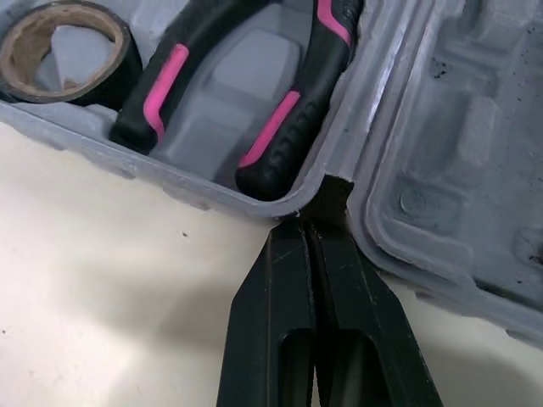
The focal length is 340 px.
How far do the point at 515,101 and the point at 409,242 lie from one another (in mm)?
76

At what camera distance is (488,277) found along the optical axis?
3.76 inches

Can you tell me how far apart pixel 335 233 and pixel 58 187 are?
3.44 inches

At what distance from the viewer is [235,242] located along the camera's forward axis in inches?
4.01

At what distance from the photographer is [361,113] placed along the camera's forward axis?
9.6cm

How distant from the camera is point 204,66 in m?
0.115

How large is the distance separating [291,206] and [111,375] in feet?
0.221

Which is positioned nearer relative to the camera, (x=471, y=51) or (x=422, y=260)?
(x=422, y=260)

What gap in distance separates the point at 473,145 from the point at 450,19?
0.156ft

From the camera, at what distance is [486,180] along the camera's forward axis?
10.4cm

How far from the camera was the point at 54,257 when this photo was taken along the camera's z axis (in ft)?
0.327

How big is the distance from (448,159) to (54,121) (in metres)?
0.119

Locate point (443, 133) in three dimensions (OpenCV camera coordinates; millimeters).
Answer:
(56, -22, 108)

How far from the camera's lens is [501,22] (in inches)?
4.69

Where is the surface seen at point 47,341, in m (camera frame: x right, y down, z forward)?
(-0.063, 0.039, 0.092)

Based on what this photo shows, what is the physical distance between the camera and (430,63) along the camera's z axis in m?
0.116

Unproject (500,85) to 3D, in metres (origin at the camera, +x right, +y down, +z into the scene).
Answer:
(0.081, -0.041, 0.116)

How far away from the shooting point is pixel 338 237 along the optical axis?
84mm

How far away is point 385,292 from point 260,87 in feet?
0.253

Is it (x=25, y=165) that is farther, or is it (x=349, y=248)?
(x=25, y=165)

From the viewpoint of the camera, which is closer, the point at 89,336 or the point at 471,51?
the point at 89,336
